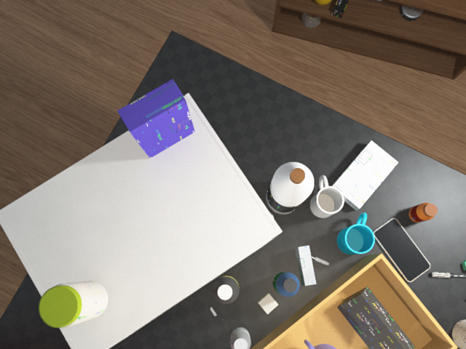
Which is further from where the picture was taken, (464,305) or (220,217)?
(464,305)

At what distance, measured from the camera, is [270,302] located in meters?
1.190

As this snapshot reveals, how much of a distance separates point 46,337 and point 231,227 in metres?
0.677

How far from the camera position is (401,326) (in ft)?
3.970

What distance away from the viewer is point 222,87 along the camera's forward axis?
1333 mm

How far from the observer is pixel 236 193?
83.9 centimetres

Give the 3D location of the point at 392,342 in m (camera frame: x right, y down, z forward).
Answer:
(0.369, 0.389, 1.130)

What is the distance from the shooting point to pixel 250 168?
4.232 ft

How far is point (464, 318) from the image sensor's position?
1216mm

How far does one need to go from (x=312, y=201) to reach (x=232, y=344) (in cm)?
39.4

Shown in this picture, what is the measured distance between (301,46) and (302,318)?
1468mm

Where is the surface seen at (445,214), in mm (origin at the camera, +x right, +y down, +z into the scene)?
(549, 103, 1265)

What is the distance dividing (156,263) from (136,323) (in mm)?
101

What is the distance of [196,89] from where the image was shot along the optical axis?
4.369 ft

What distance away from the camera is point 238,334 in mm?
1114

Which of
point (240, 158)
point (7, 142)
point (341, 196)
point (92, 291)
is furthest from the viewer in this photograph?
point (7, 142)

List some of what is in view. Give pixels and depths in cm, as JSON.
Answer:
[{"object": "jar", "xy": [72, 303], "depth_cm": 65.9}]

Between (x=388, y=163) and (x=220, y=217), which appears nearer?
(x=220, y=217)
